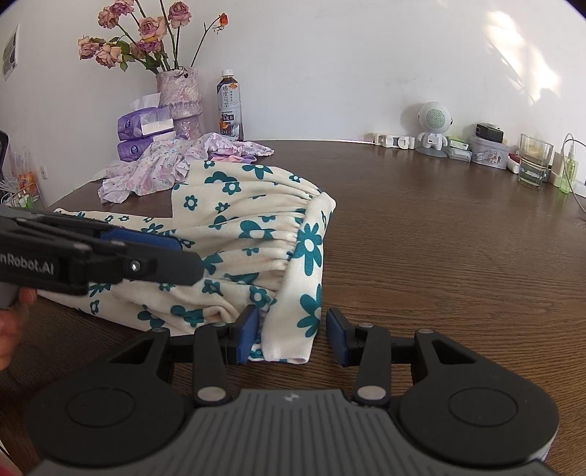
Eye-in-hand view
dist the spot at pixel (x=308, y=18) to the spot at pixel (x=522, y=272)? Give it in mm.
707

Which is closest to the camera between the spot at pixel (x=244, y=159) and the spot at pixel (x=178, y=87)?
spot at pixel (x=244, y=159)

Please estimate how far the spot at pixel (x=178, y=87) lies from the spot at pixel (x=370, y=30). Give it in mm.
516

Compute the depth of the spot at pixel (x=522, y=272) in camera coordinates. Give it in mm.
196

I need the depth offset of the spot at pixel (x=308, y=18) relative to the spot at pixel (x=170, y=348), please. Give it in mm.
429

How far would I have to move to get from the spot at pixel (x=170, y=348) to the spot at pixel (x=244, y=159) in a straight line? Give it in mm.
442

